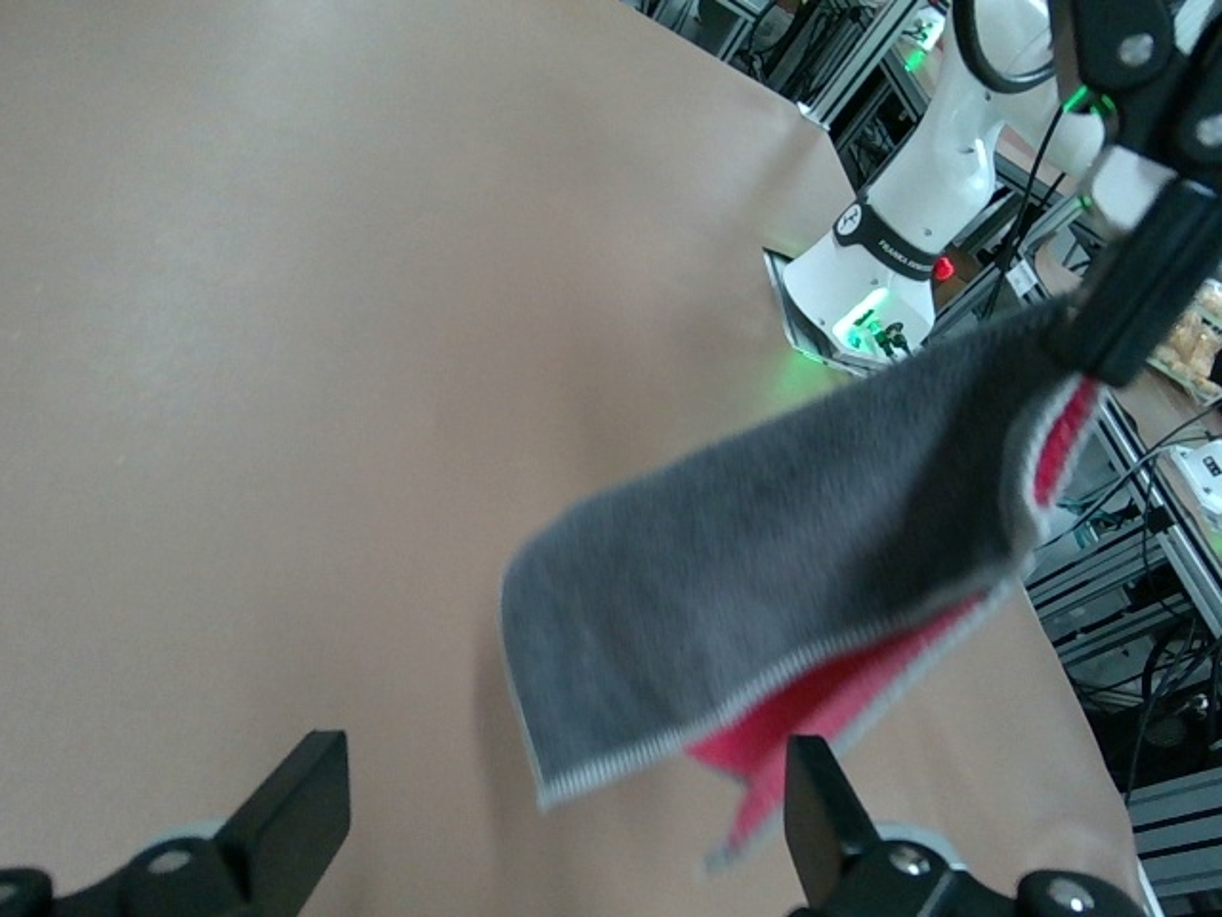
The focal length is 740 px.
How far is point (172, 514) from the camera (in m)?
0.407
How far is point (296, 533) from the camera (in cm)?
43.6
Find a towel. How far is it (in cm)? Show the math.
Position in the image: (753, 593)
Edge pixels: (746, 431), (875, 719)
Apparent size = sqrt((875 - 746)^2 + (719 - 431)^2) = 316 px
Real size: about 10.3 cm
Distance = focal length * real size / apparent size = 740 * 10.3 / 316 = 24.1 cm
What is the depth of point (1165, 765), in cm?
127.8
